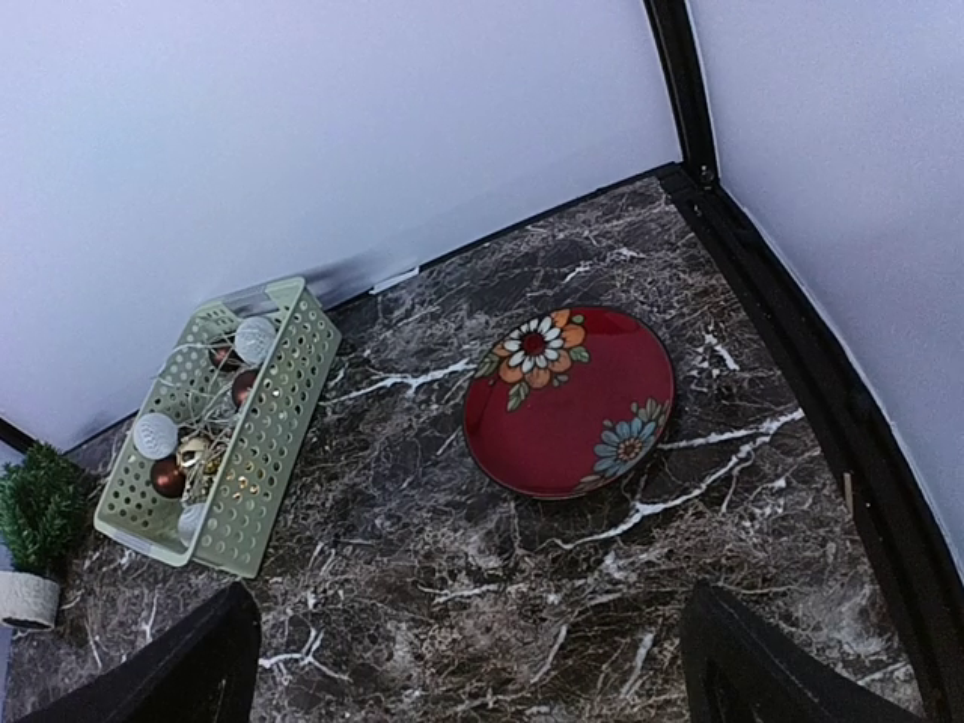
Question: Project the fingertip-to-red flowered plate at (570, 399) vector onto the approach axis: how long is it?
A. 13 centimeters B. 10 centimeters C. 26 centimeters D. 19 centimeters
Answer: C

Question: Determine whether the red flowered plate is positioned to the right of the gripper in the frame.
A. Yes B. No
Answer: A

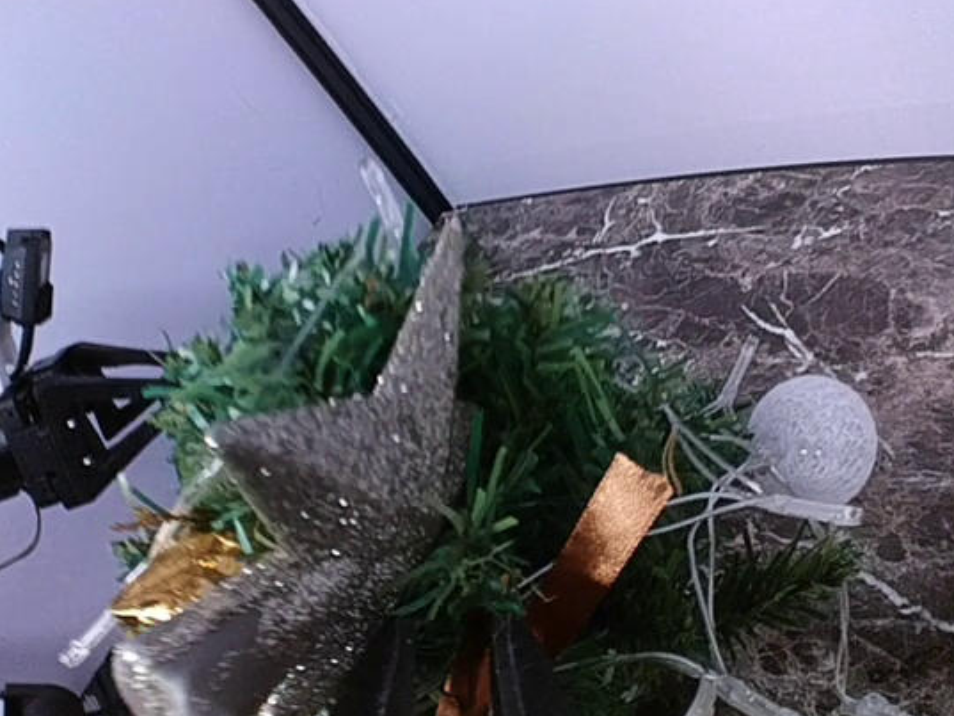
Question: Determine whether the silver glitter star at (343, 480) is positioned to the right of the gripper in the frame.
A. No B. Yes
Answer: A

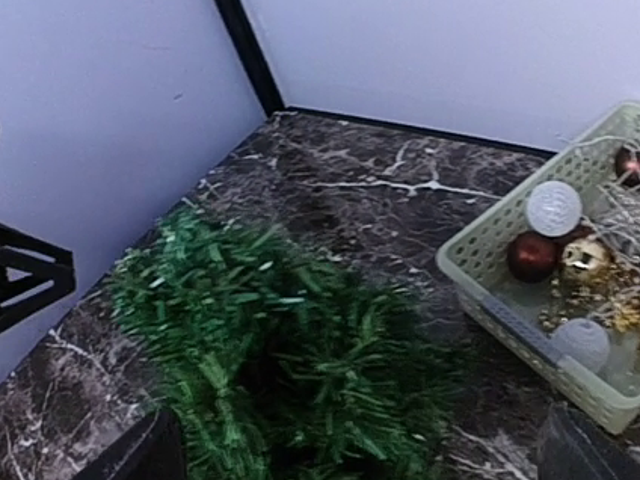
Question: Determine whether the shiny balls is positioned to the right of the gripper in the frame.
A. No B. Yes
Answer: B

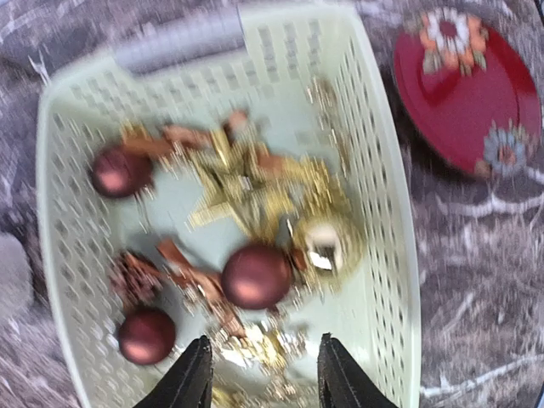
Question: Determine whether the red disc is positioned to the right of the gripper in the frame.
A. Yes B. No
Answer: A

